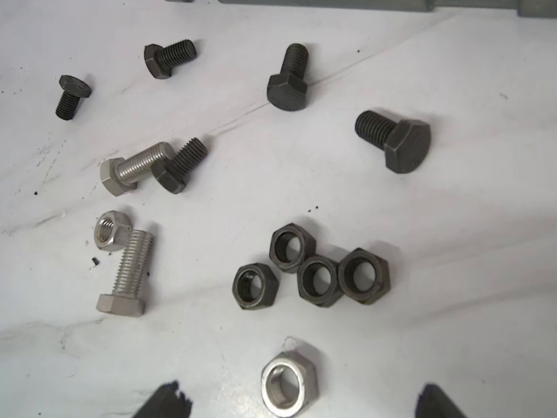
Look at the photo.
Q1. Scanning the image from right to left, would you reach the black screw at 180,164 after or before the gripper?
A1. after

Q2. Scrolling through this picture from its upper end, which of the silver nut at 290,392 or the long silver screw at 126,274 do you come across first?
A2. the long silver screw

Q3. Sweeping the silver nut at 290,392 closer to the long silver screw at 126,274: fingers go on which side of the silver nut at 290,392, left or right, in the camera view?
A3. right

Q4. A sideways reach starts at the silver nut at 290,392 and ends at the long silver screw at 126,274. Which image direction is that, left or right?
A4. left

